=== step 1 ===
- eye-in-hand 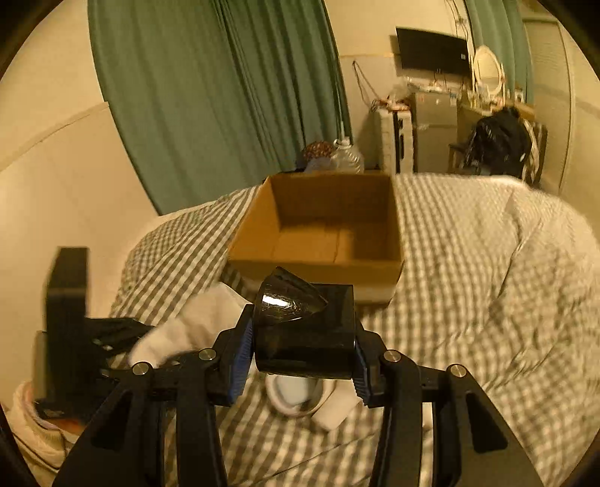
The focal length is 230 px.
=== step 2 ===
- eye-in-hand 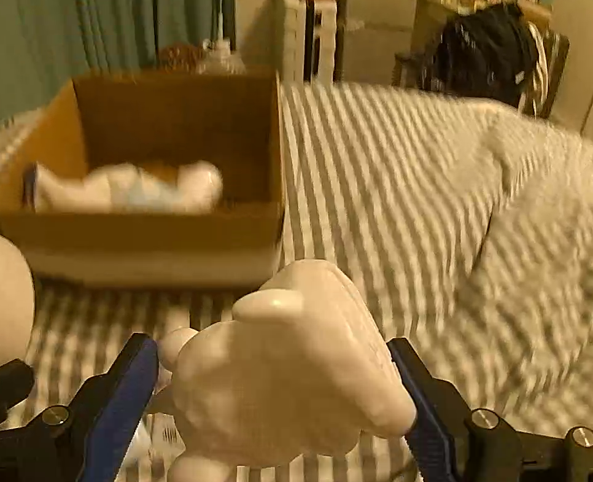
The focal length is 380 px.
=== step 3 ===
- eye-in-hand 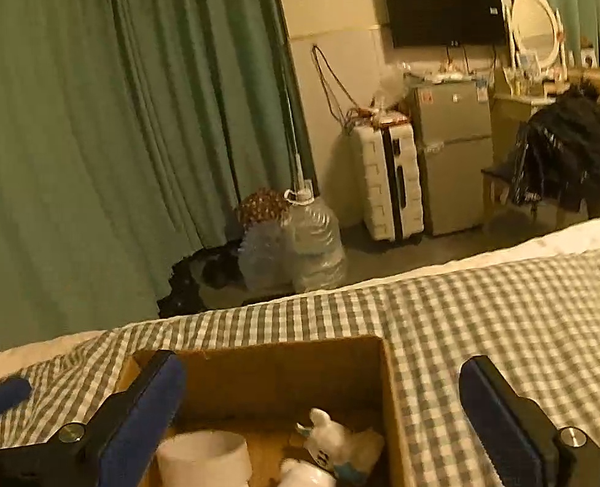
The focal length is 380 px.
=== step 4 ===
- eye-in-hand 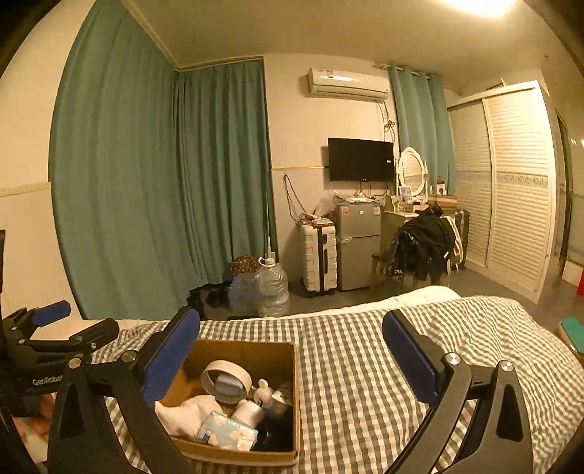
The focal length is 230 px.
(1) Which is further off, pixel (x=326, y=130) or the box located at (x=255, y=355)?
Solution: Pixel (x=326, y=130)
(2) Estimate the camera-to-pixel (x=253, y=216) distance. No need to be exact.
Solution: 229 cm
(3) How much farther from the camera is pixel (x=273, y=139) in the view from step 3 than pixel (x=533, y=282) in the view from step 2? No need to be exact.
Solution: 190 cm
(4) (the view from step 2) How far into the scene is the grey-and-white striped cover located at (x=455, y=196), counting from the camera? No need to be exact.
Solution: 39 cm
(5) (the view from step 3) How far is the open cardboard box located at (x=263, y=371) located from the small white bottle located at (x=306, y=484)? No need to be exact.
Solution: 10 cm
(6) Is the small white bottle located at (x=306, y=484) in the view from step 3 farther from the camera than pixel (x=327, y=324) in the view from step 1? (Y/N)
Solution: Y
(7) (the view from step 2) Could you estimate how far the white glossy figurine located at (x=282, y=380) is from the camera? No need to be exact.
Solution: 8 cm
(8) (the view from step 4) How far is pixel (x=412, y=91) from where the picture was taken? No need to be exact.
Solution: 192 cm
